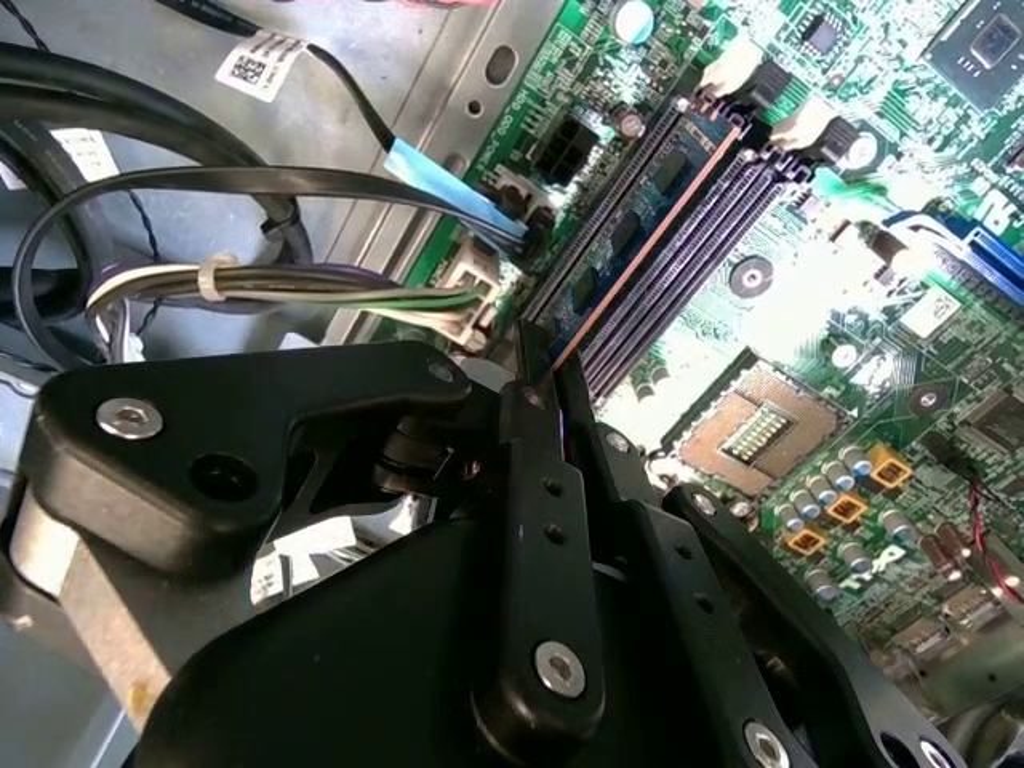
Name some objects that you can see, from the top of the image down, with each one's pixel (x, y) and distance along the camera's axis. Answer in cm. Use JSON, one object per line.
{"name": "black cable", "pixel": [29, 68], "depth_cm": 10.8}
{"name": "cylindrical capacitor", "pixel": [626, 120], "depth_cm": 14.0}
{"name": "black cable", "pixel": [253, 181], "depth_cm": 12.3}
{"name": "black RAM slot", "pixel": [748, 189], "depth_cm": 15.5}
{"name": "black RAM slot", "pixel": [612, 197], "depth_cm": 15.5}
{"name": "bundled wire cable", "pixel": [223, 284], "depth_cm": 11.4}
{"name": "green motherboard", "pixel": [823, 383], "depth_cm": 19.2}
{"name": "cylindrical capacitor", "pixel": [855, 460], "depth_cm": 20.0}
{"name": "cylindrical capacitor", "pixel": [836, 472], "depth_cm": 20.5}
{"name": "cylindrical capacitor", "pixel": [820, 487], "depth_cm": 20.8}
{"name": "red wire", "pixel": [975, 498], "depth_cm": 21.5}
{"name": "cylindrical capacitor", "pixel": [804, 503], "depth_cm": 21.0}
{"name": "cylindrical capacitor", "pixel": [788, 517], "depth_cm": 21.3}
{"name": "cylindrical capacitor", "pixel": [898, 527], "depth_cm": 21.3}
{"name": "cylindrical capacitor", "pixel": [951, 540], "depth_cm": 22.0}
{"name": "cylindrical capacitor", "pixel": [855, 556], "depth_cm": 22.6}
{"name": "cylindrical capacitor", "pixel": [943, 562], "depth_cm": 22.2}
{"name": "cylindrical capacitor", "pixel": [818, 581], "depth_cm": 23.2}

